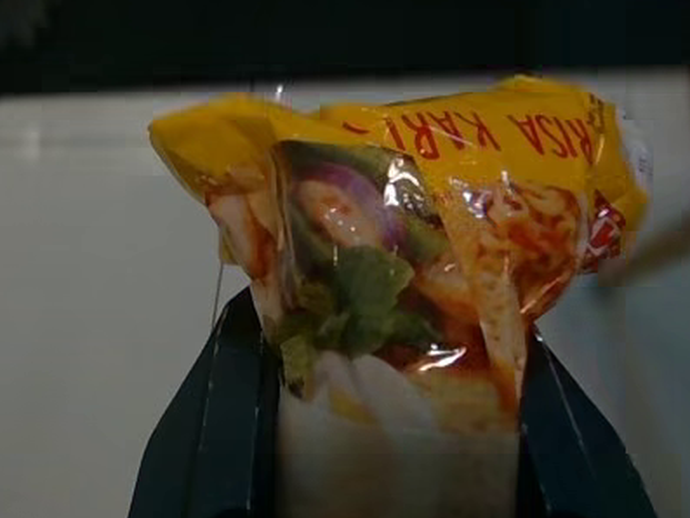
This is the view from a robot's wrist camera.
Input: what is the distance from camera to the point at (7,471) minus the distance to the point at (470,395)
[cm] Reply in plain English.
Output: Just about 75.8 centimeters.
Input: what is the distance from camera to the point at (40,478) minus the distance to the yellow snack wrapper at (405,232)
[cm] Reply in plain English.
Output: Just about 75.2 centimeters.
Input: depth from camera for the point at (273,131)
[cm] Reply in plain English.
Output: I'd estimate 7.1 centimeters.
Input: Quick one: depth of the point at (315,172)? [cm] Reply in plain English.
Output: Close to 6.9 centimeters.
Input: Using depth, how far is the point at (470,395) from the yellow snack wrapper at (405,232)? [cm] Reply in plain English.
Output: Just about 1.6 centimeters.
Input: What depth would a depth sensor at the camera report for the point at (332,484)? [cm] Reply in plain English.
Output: The point at (332,484) sits about 6.9 centimeters away.
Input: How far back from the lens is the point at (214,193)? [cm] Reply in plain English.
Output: Estimated at 7.8 centimeters.
